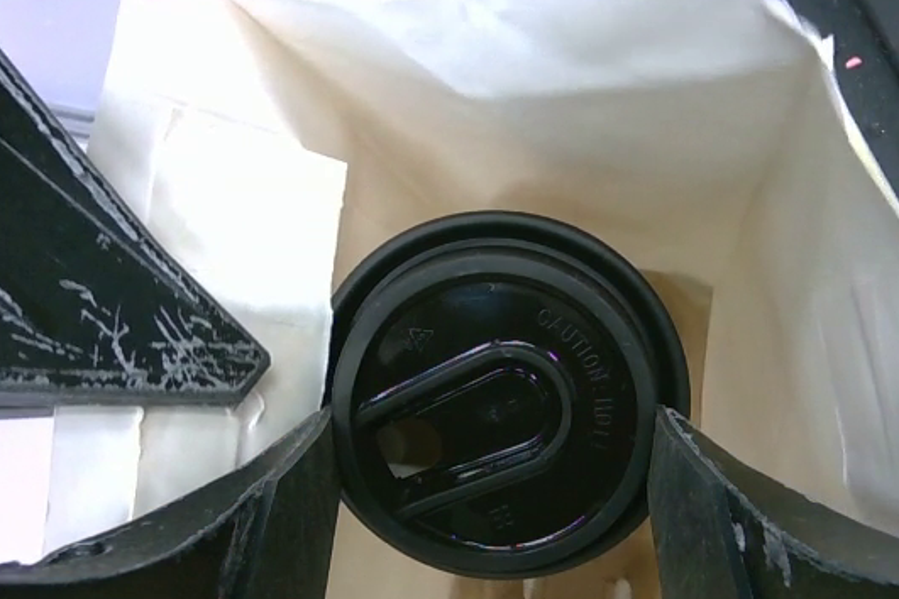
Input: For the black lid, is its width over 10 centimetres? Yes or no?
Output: No
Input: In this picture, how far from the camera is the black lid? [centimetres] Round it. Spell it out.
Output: Thirteen centimetres
